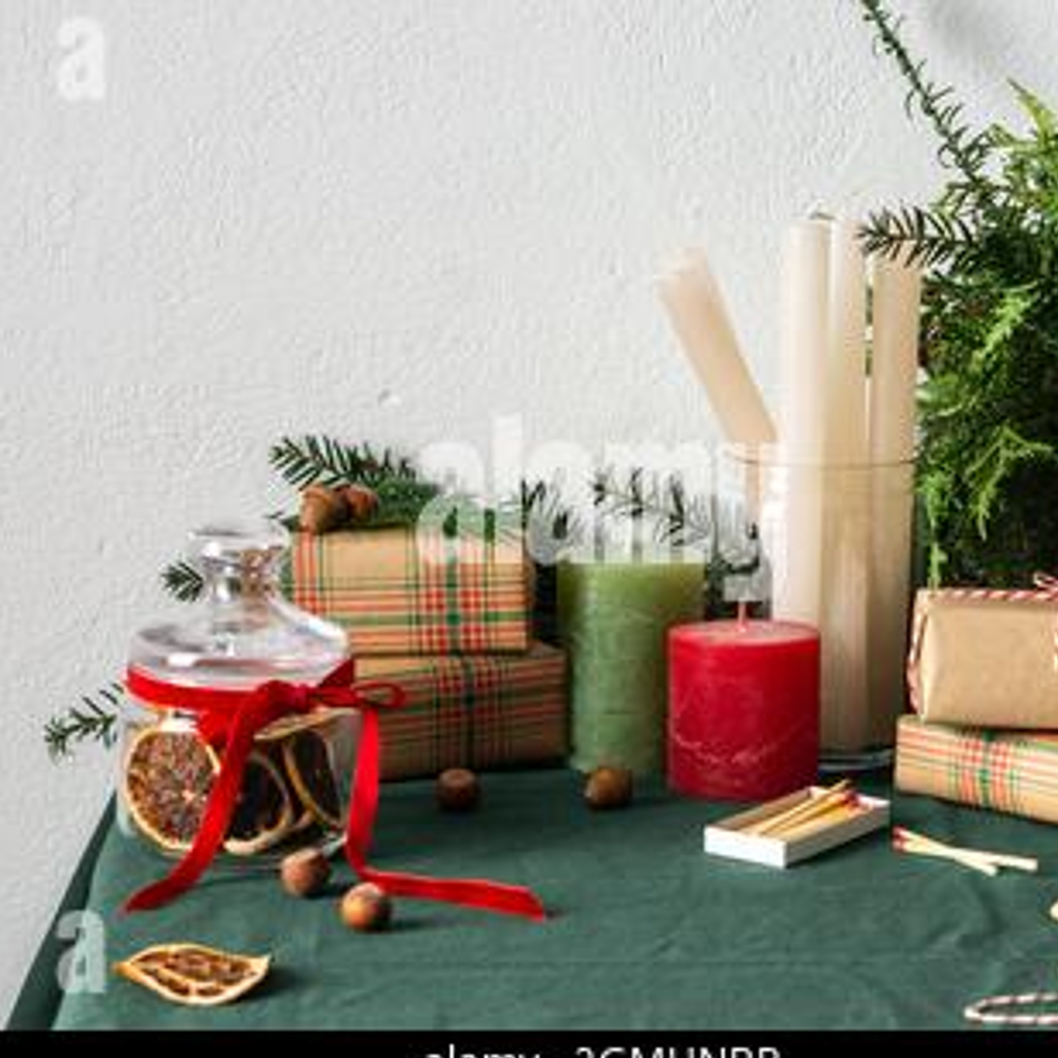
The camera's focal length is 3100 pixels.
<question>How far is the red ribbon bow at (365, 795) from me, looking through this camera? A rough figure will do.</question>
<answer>Its depth is about 52 in.</answer>
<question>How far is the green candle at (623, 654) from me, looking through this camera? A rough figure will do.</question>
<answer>Its depth is about 57 in.</answer>
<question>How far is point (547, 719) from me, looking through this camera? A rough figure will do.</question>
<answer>Its depth is about 58 in.</answer>
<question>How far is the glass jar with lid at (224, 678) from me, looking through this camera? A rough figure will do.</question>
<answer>Its depth is about 51 in.</answer>
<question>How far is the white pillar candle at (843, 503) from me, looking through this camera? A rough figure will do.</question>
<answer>Its depth is about 58 in.</answer>
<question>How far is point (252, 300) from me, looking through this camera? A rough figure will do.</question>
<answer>Its depth is about 63 in.</answer>
